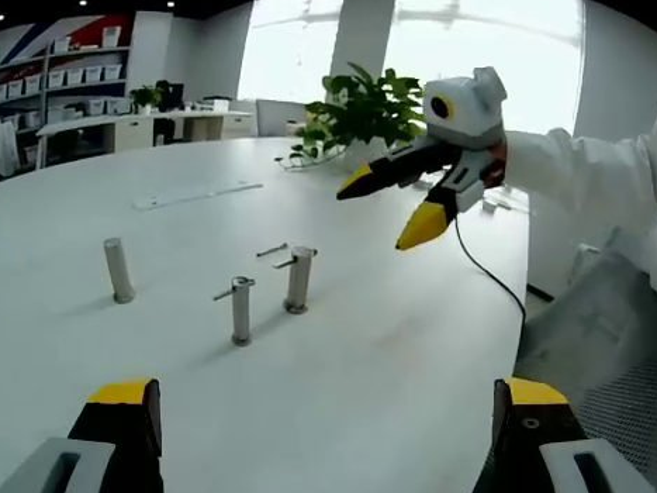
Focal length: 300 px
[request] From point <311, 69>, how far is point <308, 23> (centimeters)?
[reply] 66.6 cm
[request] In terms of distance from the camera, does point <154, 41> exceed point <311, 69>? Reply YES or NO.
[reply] YES
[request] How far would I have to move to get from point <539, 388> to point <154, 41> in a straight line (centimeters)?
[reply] 603.2 cm
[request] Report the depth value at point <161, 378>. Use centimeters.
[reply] 19.0 cm
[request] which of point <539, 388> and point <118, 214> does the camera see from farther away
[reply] point <118, 214>
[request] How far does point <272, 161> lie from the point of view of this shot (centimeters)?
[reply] 89.4 cm
